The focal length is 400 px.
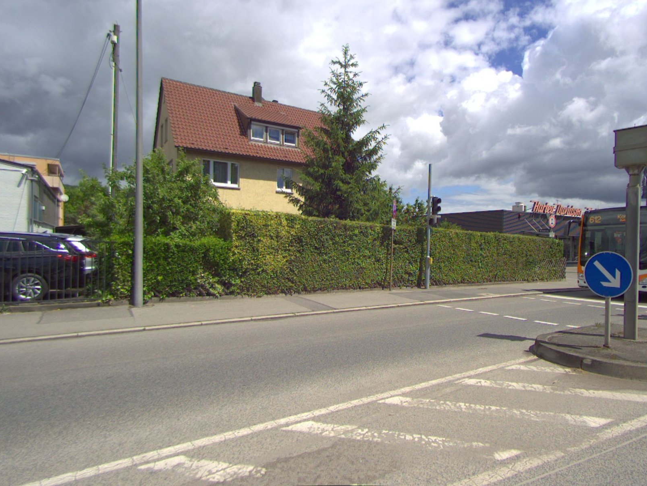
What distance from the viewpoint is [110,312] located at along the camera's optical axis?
813 cm

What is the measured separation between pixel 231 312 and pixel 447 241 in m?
9.14

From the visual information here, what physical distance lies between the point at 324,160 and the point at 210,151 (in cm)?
949

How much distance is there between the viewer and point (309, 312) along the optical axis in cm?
906

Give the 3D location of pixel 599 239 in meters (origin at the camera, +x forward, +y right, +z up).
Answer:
(14.55, 10.47, 0.12)

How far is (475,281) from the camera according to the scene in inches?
619

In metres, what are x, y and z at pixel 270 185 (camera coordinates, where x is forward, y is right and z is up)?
(24.80, -3.23, 3.42)

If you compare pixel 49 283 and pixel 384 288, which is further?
pixel 384 288

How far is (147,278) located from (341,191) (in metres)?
8.25

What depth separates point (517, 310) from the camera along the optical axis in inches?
364

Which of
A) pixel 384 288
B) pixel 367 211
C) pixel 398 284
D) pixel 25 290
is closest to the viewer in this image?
pixel 25 290

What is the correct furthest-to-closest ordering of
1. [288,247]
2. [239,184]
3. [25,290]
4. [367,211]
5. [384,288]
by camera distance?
[239,184]
[367,211]
[384,288]
[288,247]
[25,290]

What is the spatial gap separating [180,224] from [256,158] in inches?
582

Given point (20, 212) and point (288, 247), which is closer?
point (288, 247)

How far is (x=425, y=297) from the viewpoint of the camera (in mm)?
11150

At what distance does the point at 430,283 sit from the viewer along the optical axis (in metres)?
14.4

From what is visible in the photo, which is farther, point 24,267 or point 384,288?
point 384,288

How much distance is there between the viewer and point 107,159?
10191mm

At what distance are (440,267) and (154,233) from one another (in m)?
9.80

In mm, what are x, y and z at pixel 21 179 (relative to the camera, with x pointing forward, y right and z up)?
(25050, -18163, 3653)

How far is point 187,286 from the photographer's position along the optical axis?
391 inches

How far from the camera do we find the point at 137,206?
29.8 ft

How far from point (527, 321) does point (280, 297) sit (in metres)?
5.81
